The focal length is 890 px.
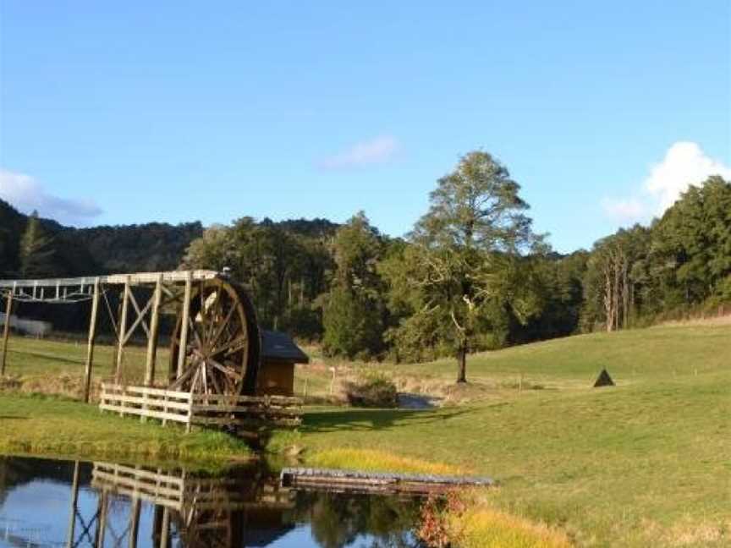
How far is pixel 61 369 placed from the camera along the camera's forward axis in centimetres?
5041

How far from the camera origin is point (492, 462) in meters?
28.0

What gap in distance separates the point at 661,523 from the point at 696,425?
13965 millimetres

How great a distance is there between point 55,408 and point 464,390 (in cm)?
2508

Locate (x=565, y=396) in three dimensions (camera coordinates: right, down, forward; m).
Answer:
(8.96, 5.48, 40.06)

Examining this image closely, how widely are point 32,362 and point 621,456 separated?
125ft

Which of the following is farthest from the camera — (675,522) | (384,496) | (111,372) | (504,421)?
(111,372)

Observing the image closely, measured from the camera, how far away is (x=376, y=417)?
38.3 metres

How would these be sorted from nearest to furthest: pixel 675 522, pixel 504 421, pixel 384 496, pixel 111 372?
pixel 675 522 < pixel 384 496 < pixel 504 421 < pixel 111 372

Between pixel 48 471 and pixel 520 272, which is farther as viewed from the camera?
pixel 520 272

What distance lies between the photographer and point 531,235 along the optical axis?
53.6m

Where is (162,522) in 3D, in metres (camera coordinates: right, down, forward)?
(-4.62, 5.64, 20.31)

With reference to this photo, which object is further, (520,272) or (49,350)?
(49,350)

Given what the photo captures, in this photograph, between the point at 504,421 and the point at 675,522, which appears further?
the point at 504,421

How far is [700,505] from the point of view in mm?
18172

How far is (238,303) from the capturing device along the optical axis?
35344 mm

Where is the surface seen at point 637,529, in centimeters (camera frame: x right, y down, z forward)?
(515, 484, 1692)

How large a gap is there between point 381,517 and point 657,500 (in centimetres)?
684

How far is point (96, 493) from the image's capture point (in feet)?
74.7

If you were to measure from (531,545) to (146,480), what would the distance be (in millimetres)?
11842

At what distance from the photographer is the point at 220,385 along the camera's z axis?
3581 centimetres

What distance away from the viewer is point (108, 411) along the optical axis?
35125 mm

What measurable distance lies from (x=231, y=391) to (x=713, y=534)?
2231 centimetres
